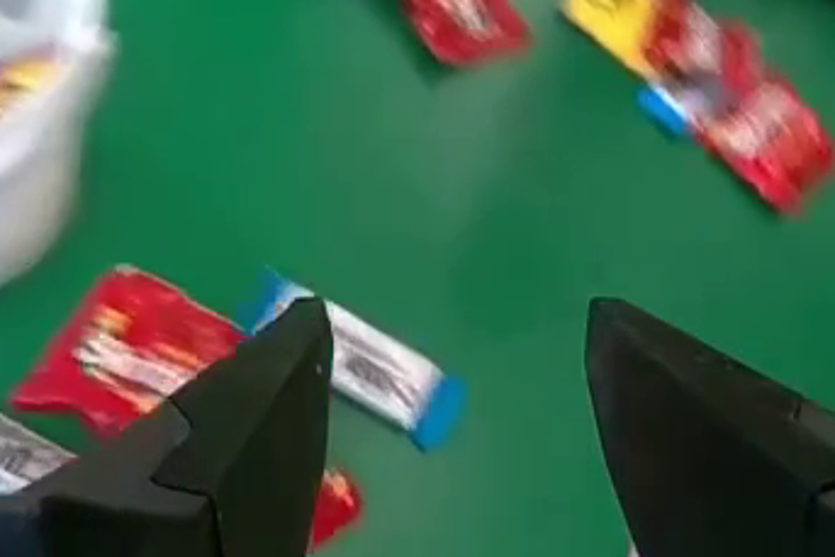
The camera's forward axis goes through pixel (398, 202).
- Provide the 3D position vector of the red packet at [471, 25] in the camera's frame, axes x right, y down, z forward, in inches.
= (1.6, -3.9, 17.6)
